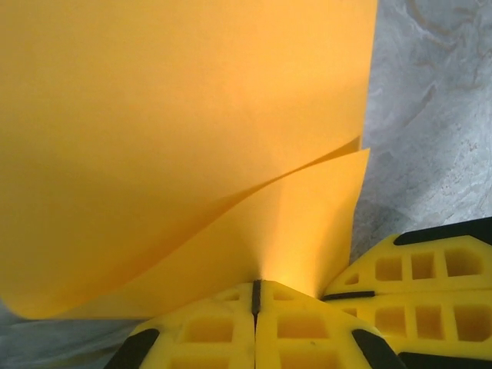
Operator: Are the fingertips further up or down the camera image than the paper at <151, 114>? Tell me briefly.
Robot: The fingertips are further down in the camera image.
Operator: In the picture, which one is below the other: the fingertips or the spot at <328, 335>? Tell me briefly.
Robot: In the picture, the spot at <328, 335> is below the fingertips.
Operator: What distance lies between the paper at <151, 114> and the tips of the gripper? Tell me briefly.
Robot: Straight-line range from the fingertips to the paper at <151, 114>: 64 mm.
